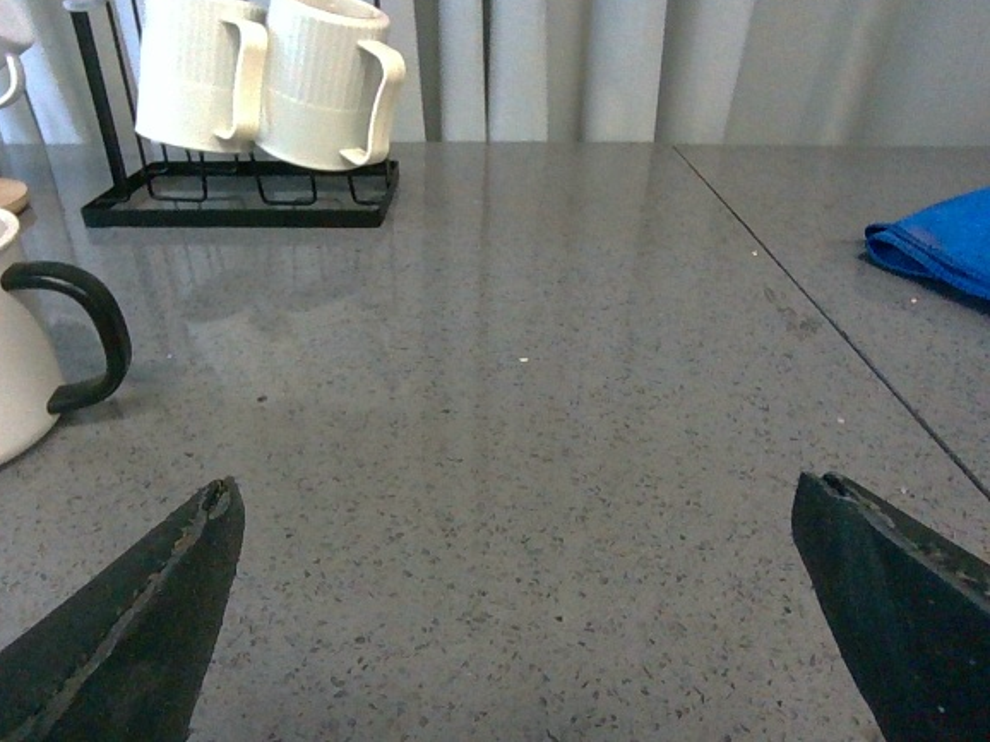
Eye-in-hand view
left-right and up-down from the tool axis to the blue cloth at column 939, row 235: right 29 centimeters, down 8 centimeters
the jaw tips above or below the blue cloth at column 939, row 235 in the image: below
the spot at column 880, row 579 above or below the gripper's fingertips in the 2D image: below
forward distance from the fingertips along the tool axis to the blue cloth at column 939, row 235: 30 centimeters
